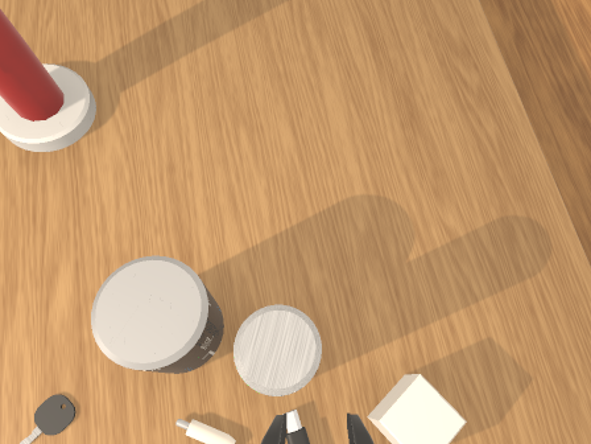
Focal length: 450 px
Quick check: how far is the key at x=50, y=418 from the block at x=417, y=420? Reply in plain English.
The key at x=50, y=418 and the block at x=417, y=420 are 28.8 cm apart.

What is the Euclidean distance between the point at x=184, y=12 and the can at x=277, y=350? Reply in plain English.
The point at x=184, y=12 and the can at x=277, y=350 are 41.5 cm apart.

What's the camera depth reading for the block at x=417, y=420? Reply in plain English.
The range from the camera to the block at x=417, y=420 is 33.7 cm.

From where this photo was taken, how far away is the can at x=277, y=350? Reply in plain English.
From where the picture was taken, the can at x=277, y=350 is about 26.8 cm away.

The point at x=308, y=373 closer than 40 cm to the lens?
Yes.

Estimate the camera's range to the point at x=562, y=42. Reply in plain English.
The point at x=562, y=42 has a depth from the camera of 67.2 cm.

